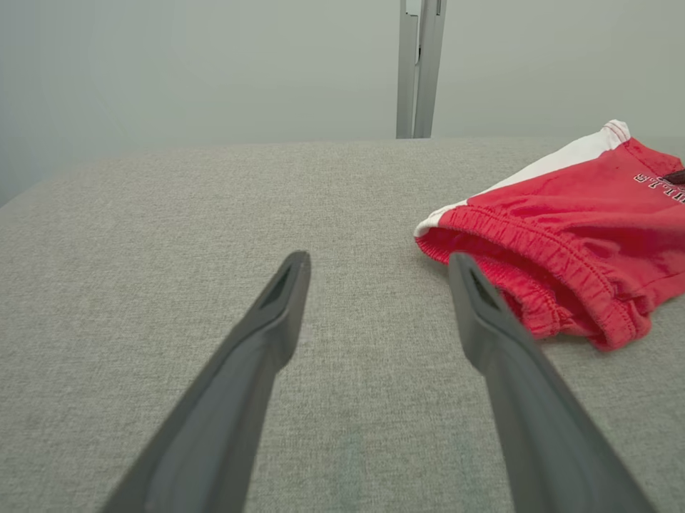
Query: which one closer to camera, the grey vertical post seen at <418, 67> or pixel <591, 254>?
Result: That would be pixel <591, 254>.
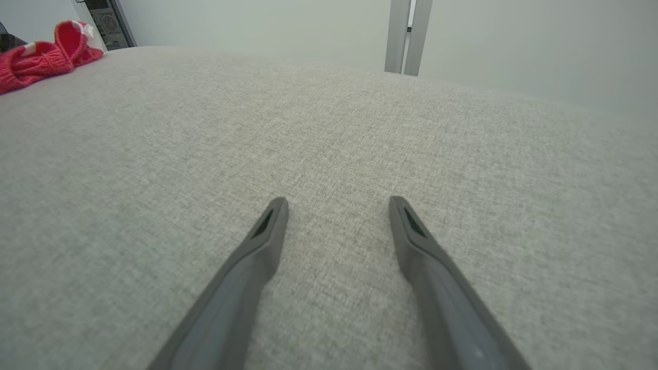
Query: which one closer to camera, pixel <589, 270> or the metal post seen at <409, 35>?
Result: That would be pixel <589, 270>.
